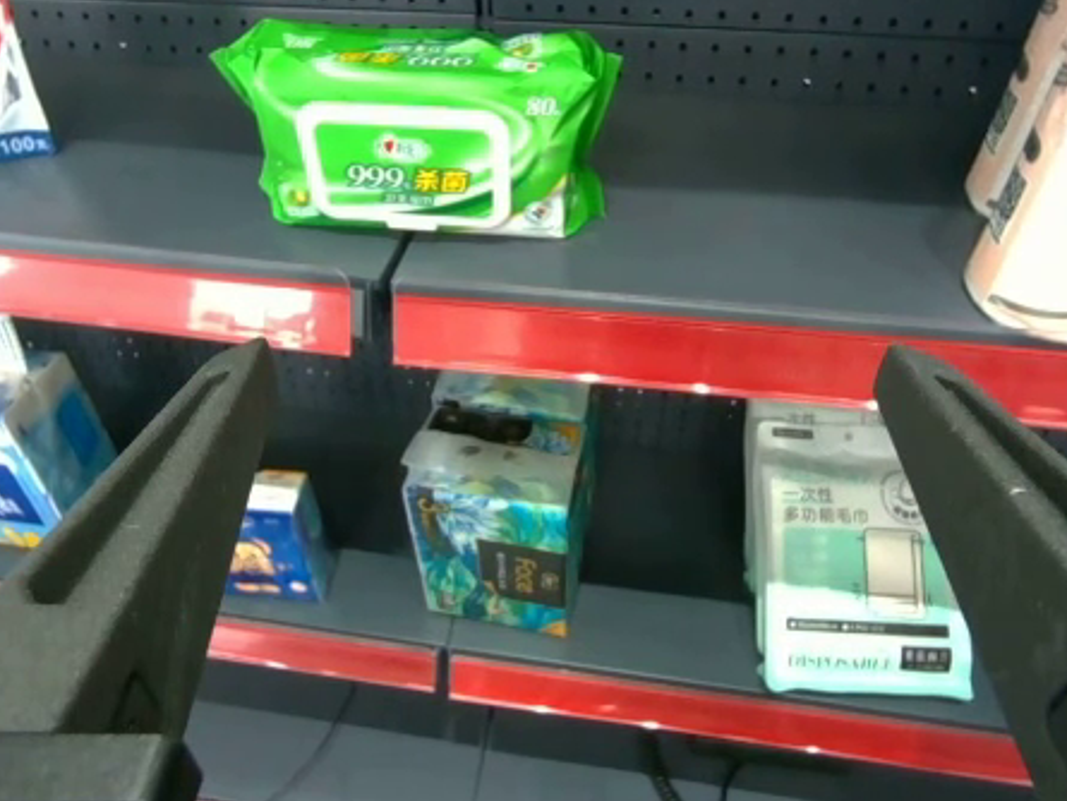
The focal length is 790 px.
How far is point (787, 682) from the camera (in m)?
0.660
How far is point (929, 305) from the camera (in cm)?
42.2
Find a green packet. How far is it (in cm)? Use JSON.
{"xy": [430, 125], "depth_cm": 41.3}
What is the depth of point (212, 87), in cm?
62.6
